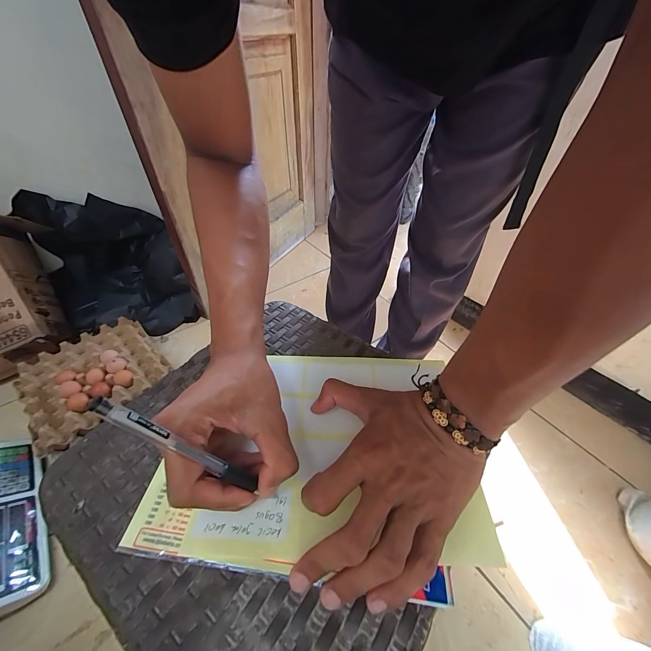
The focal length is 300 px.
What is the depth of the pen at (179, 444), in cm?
18.1
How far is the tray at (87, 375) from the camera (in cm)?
77.7
